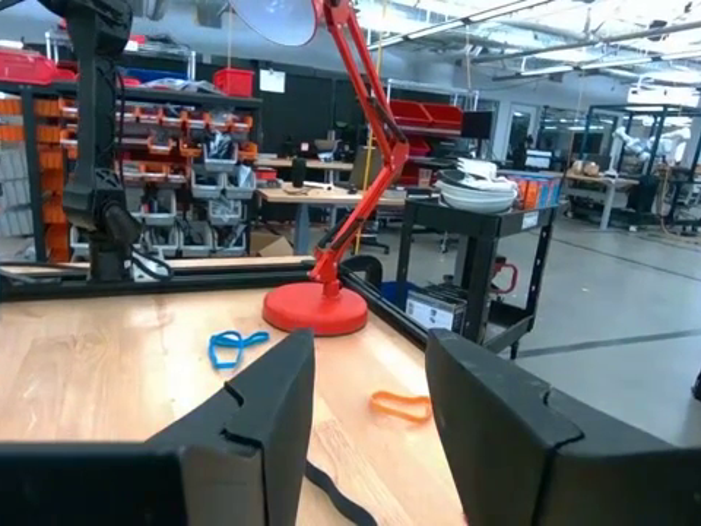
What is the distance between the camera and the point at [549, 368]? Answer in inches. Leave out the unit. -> 97.0
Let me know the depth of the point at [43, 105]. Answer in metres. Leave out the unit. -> 2.169
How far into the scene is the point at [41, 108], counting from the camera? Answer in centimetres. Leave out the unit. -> 217.0
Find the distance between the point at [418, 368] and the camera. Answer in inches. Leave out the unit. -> 21.4
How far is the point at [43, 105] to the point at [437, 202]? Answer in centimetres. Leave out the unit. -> 191.5
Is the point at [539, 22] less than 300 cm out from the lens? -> Nope.
